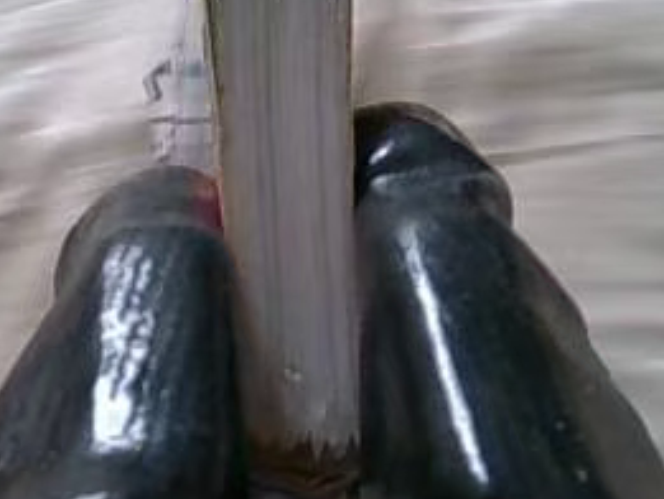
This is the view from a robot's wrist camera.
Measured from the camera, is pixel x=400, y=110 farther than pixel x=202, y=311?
Yes
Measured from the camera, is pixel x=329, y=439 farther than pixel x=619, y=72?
No
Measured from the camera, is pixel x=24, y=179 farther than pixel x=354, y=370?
Yes
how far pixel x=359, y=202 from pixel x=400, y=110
0.5 inches
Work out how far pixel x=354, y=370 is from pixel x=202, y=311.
0.6 inches
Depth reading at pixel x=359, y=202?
3.1 inches
